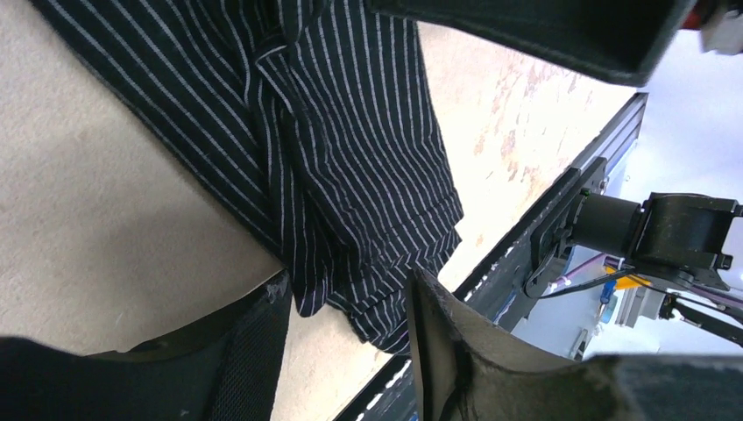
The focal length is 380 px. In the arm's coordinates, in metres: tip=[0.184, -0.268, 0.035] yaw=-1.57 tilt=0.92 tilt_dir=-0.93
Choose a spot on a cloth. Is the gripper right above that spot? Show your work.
Cloth: at (274, 87)
Going straight down, the gripper lands at: (337, 267)
Offset right in the picture ≈ -0.022 m
Offset up in the picture ≈ 0.071 m
Picture right, in the arm's axes = (cos(yaw), sin(yaw)) = (cos(-1.57), sin(-1.57)) = (0.001, -1.000)
Picture up, in the arm's axes = (-sin(yaw), cos(yaw)) = (1.000, 0.001)
Move = offset right × picture right + offset up × picture up = -0.022 × (0.001, -1.000) + 0.071 × (1.000, 0.001) = (0.071, 0.022) m
Goal = tip + move = (0.184, -0.268) + (0.071, 0.022) = (0.255, -0.246) m
Length of the move = √(0.071² + 0.022²) = 0.074 m
Lined up (within 0.02 m)? 0.074 ≥ 0.02, so no
